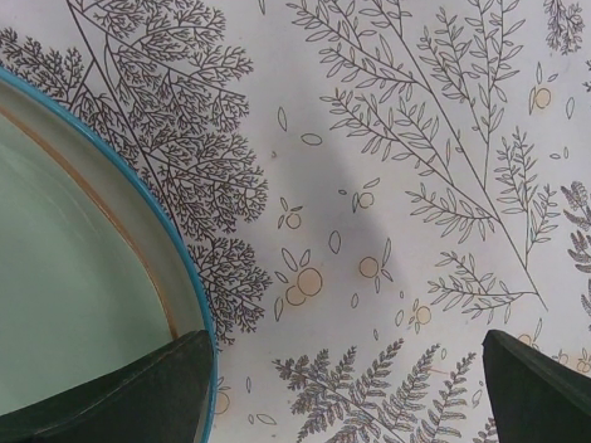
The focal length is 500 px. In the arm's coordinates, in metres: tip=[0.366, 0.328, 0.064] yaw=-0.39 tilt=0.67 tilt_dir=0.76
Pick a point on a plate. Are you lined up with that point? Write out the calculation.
Plate: at (74, 280)
Where the gripper would land, going straight down: (310, 298)
Error right in the picture ≈ -0.077 m
Error up in the picture ≈ 0.017 m
Picture right, in the arm's axes = (cos(yaw), sin(yaw)) = (cos(-0.39), sin(-0.39)) = (0.925, -0.380)
Picture up, in the arm's axes = (-sin(yaw), cos(yaw)) = (0.380, 0.925)
Move = error right · picture right + error up · picture up = -0.077 · (0.925, -0.380) + 0.017 · (0.380, 0.925) = (-0.065, 0.045) m
Target = tip + move = (0.366, 0.328) + (-0.065, 0.045) = (0.301, 0.373) m
Distance to move = √((-0.065)² + 0.045²) = 0.079 m
Lined up (within 0.02 m)? 0.079 ≥ 0.02, so no
